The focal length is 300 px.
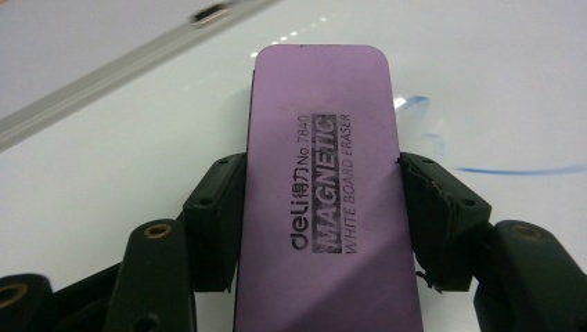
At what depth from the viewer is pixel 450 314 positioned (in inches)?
4.14

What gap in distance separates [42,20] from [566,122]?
11.56 inches

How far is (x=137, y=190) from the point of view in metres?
0.13

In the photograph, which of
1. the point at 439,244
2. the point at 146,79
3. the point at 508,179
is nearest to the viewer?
the point at 439,244

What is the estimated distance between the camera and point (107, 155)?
0.14 meters

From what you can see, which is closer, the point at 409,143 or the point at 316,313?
the point at 316,313

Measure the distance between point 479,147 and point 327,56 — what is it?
0.08 metres

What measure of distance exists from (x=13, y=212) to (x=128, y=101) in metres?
0.07

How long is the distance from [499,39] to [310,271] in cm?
15.1

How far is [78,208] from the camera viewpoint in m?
0.13

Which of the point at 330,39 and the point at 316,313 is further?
the point at 330,39

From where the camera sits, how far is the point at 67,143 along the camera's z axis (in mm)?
144

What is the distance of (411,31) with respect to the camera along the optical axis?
0.15 m

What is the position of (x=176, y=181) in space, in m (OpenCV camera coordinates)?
(-0.052, 0.007, 0.132)

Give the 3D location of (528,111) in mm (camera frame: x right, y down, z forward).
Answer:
(105, -25, 133)

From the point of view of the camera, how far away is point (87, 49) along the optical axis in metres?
0.17

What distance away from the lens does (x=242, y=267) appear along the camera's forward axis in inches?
3.11

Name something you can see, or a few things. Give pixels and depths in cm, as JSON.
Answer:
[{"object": "eraser", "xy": [321, 192], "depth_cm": 8.6}]
